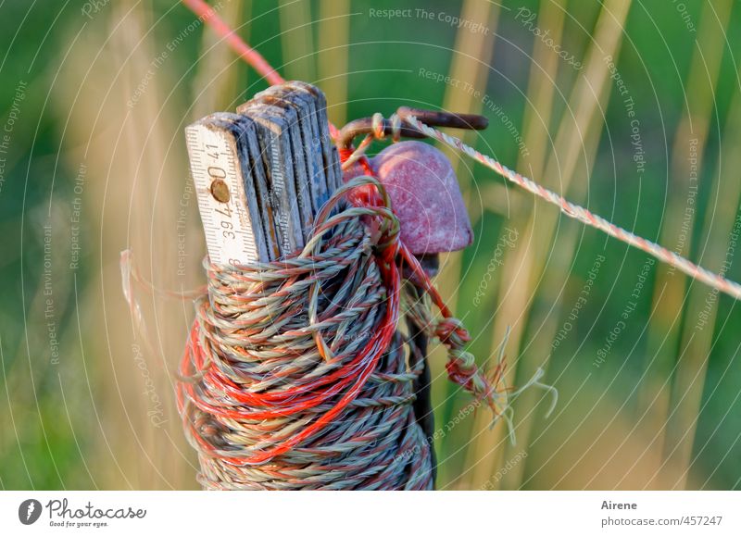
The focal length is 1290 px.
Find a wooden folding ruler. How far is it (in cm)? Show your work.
Position in the image: (263, 174)
Endpoints: (228, 263), (298, 83)
Size in pixels = sqrt((298 - 228)**2 + (263 - 83)**2) = 193 px
Physical size ~ 4.7 cm
Distance from the camera = focal length * physical size / size in pixels = 1290 * 4.7 / 193 = 31.4 cm
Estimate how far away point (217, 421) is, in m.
0.34
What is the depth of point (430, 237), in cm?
34.9
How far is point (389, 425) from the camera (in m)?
0.34
